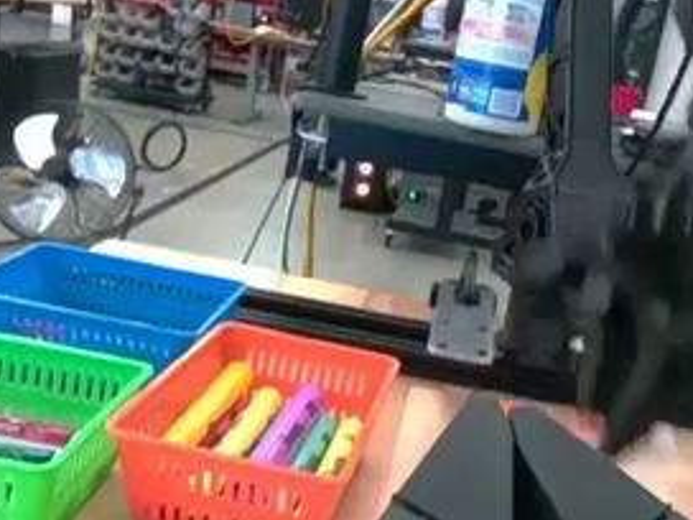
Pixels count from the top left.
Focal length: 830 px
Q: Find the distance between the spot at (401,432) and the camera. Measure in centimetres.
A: In this image, the depth of the spot at (401,432) is roughly 52.7 centimetres.
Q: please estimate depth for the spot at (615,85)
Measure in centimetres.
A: The spot at (615,85) lies at roughly 58.8 centimetres from the camera.
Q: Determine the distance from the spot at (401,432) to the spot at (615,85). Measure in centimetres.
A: The spot at (615,85) lies at a distance from the spot at (401,432) of about 29.3 centimetres.
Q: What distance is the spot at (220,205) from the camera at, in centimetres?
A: Looking through the camera, the spot at (220,205) is about 372.3 centimetres away.
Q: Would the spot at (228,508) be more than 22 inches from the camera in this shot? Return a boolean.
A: false
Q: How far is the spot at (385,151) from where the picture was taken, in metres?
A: The range from the camera to the spot at (385,151) is 0.940 metres.
